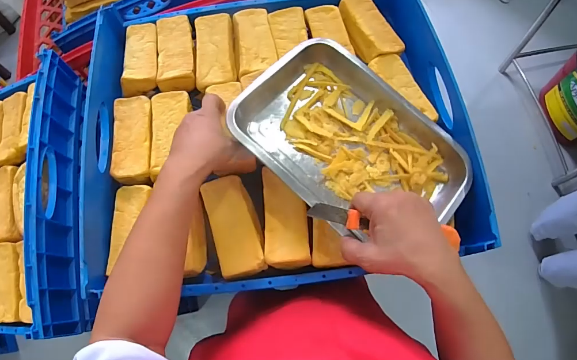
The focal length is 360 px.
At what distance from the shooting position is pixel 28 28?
77.9 cm

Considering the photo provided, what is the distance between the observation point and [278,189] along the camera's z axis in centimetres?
47.7

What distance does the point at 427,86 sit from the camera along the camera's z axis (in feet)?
1.787

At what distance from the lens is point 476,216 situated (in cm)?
43.7

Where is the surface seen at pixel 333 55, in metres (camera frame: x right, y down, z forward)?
(0.070, -0.182, 0.494)

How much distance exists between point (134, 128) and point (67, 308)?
313 mm

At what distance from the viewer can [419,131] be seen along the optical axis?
1.607 feet

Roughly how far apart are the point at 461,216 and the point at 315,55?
1.021 feet

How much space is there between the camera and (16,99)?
511 mm

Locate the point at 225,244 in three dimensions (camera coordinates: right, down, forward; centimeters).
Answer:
(-8.1, 8.4, 44.6)

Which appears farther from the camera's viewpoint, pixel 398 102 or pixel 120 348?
pixel 398 102

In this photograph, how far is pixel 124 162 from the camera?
47.4 centimetres

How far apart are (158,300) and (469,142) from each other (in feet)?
1.429

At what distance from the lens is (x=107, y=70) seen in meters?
0.501

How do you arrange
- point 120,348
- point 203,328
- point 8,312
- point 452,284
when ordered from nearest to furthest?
1. point 120,348
2. point 452,284
3. point 8,312
4. point 203,328

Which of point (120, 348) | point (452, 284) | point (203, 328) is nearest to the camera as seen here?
point (120, 348)

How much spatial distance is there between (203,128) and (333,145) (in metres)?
0.178

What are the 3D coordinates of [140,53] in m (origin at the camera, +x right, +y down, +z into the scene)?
(-0.242, -0.217, 0.533)

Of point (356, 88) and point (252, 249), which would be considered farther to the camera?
point (356, 88)

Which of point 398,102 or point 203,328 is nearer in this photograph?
point 398,102

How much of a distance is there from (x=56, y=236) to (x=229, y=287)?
288 mm

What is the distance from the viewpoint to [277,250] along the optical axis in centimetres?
44.3

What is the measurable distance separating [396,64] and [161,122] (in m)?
0.382
